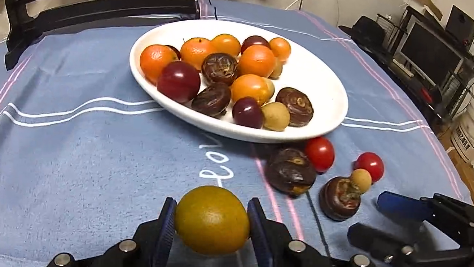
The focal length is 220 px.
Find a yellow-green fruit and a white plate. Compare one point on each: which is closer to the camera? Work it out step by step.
Yellow-green fruit: at (211, 219), depth ≈ 10.0 cm
White plate: at (305, 72), depth ≈ 28.2 cm
Depths: 10.0 < 28.2
Closer to the camera: yellow-green fruit
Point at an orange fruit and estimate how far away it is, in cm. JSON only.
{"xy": [157, 56], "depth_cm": 18.9}
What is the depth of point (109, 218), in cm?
13.4
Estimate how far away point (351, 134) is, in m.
0.227
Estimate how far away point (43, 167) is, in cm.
14.6
